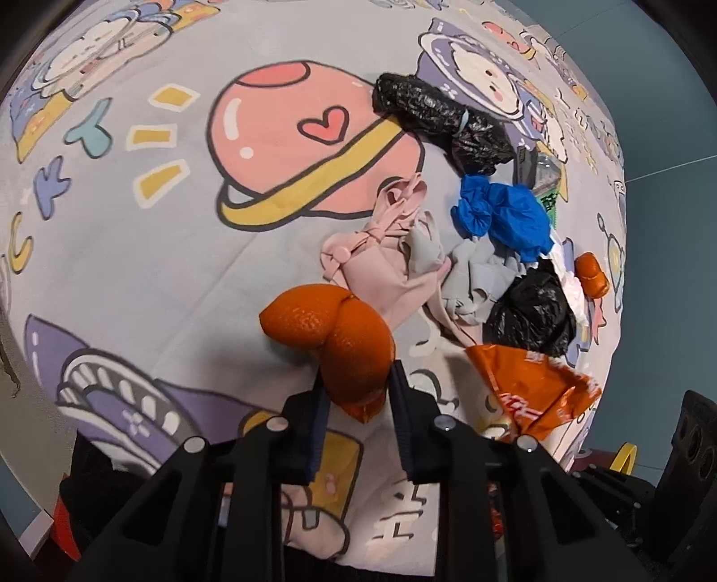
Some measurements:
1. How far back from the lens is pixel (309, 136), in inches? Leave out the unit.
6.0
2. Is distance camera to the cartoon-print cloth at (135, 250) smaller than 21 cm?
yes
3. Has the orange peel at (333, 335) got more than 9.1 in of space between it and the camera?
no
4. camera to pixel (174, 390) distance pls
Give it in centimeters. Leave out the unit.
11.3
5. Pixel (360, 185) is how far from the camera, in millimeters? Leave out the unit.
161
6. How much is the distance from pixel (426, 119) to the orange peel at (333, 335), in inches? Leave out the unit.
6.6
